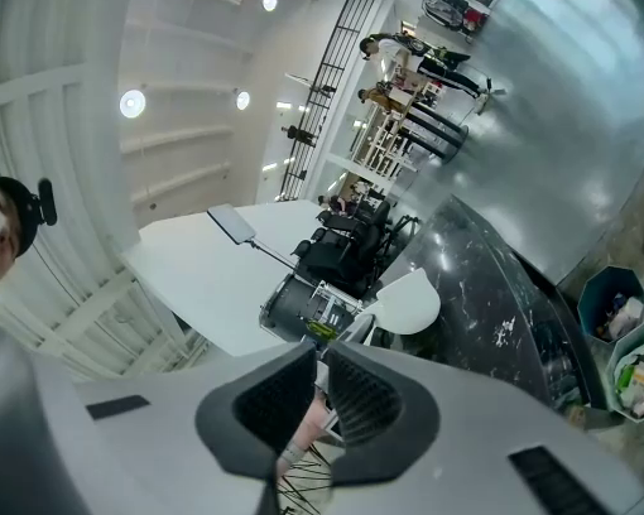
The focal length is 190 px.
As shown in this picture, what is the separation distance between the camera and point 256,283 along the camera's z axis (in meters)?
2.00

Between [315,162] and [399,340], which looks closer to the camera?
[399,340]

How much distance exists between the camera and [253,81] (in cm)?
457.2

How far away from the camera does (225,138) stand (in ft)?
18.88

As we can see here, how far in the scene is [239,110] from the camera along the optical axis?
17.205 ft

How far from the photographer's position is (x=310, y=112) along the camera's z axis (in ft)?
17.04

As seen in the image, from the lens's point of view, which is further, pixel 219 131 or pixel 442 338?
pixel 219 131

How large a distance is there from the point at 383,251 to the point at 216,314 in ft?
7.33

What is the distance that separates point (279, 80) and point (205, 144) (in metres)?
3.23

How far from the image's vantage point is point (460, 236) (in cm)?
31.6

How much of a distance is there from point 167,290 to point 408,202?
3.43 meters

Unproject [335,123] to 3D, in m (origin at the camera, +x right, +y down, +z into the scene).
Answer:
(0.421, -4.073, 5.018)

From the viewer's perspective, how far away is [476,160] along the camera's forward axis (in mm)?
1401

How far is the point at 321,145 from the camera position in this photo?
18.146 feet

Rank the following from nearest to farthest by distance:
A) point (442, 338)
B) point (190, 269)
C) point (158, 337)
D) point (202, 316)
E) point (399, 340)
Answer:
1. point (442, 338)
2. point (399, 340)
3. point (202, 316)
4. point (190, 269)
5. point (158, 337)

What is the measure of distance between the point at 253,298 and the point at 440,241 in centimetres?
175.9

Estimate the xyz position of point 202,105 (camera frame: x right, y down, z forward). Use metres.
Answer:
(-3.573, -4.541, 4.151)

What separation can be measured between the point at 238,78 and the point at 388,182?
5869 mm

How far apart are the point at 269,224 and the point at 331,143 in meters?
3.71

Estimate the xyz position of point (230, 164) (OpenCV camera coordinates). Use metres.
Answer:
(-3.649, -3.687, 6.652)

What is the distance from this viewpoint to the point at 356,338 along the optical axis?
0.30 m

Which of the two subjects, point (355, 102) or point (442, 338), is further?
point (355, 102)

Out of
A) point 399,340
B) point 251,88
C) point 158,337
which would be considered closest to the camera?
point 399,340
